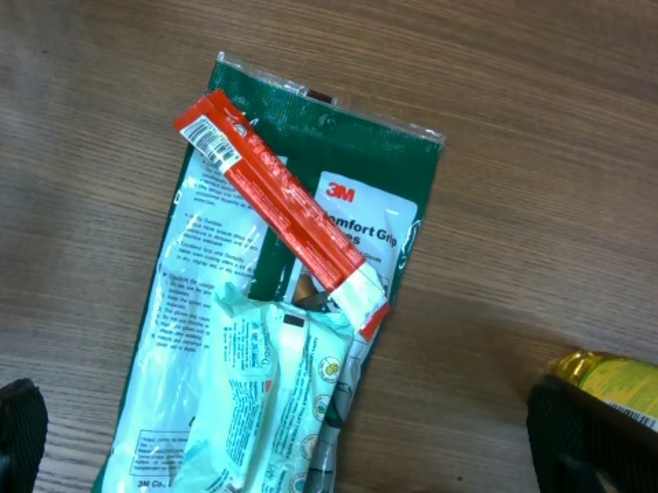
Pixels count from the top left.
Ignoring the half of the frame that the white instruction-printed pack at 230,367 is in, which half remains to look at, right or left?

right

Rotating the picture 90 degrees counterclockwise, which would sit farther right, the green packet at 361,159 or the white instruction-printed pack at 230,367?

the white instruction-printed pack

